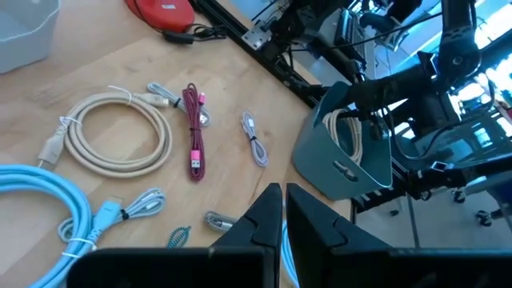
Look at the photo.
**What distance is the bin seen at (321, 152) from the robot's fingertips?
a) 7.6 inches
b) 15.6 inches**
b)

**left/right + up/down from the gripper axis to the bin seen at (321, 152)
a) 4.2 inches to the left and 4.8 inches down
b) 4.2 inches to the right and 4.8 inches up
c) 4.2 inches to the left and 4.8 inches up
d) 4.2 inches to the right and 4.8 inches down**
d)

